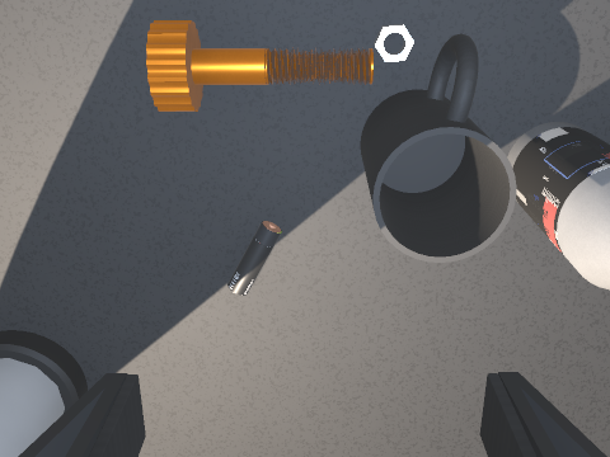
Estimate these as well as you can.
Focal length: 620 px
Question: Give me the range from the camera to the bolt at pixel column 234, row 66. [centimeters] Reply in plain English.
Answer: From the viewpoint of this photo, the bolt at pixel column 234, row 66 is 33.0 centimetres away.

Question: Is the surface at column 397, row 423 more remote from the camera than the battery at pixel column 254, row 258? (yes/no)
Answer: Yes.

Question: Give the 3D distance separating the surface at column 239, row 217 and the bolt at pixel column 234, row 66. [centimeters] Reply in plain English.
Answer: The Euclidean distance from the surface at column 239, row 217 to the bolt at pixel column 234, row 66 measures 10.4 centimetres.

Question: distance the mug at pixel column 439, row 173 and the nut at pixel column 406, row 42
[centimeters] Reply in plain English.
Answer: Straight-line distance, the mug at pixel column 439, row 173 to the nut at pixel column 406, row 42: 8.2 centimetres.

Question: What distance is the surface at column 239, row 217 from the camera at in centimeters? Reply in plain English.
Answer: In camera coordinates, the surface at column 239, row 217 has a depth of 39.8 centimetres.

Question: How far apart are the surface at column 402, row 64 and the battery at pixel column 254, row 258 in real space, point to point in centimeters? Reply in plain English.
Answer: The distance from the surface at column 402, row 64 to the battery at pixel column 254, row 258 is 14.8 centimetres.

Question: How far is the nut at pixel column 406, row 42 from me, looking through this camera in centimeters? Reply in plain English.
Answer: Relative to the camera, the nut at pixel column 406, row 42 sits at a depth of 34.5 centimetres.

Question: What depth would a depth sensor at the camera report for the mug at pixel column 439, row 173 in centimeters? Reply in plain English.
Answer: The camera is separated from the mug at pixel column 439, row 173 by 38.0 centimetres.

